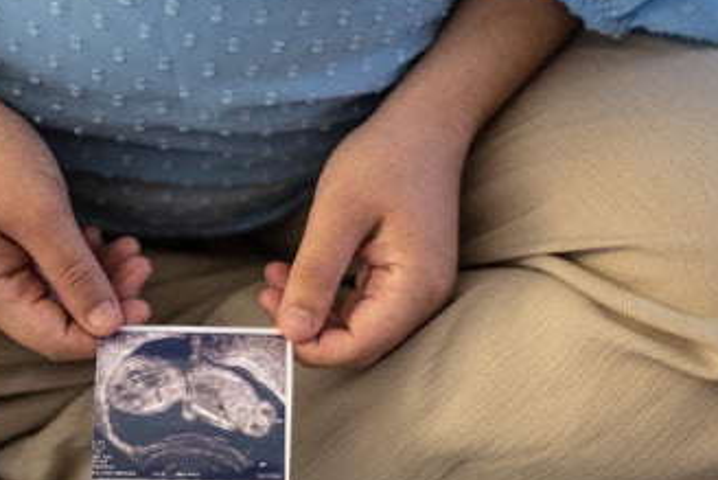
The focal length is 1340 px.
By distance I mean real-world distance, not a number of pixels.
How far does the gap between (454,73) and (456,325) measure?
17 cm

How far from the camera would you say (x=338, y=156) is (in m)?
0.84

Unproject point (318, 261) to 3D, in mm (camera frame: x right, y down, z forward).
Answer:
(-24, 13, 800)

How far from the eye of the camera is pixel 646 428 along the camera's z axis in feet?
2.65

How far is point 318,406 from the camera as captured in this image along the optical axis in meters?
0.85

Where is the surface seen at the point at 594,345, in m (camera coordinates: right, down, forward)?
(0.14, 0.06, 0.81)

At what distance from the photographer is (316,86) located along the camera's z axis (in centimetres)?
84

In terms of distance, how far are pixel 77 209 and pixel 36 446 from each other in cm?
17

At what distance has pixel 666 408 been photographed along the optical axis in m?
0.81

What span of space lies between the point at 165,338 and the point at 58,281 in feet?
0.24

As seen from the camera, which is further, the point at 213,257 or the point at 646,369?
the point at 213,257

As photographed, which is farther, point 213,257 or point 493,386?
point 213,257

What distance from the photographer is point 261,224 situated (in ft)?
3.18

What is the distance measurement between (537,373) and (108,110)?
1.03 feet

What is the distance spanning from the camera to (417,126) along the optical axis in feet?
2.80

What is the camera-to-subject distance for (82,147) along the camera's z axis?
887 mm

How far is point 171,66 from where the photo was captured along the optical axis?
807mm

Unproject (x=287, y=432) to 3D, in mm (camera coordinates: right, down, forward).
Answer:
(-42, 114, 787)

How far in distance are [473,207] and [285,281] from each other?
0.48 feet

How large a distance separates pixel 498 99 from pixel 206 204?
0.70 ft
